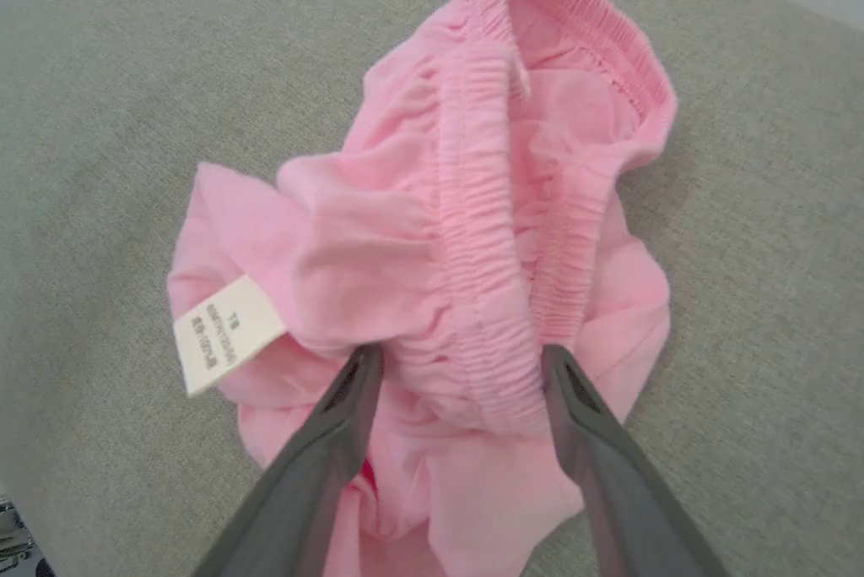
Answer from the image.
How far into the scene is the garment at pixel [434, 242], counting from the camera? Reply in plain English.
About 0.103 metres from the camera.
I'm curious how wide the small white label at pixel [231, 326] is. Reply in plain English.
Close to 0.027 metres.
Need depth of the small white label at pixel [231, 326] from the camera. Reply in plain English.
Its depth is about 0.110 metres.
